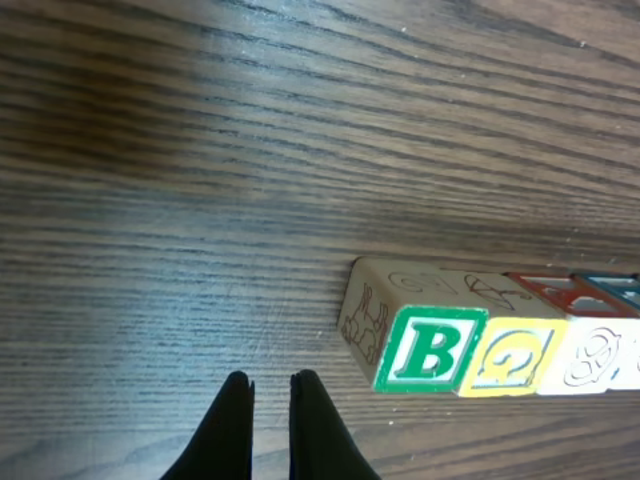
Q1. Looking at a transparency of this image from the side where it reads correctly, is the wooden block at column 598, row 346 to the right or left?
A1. right

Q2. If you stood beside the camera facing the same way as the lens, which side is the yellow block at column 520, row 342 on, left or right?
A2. right

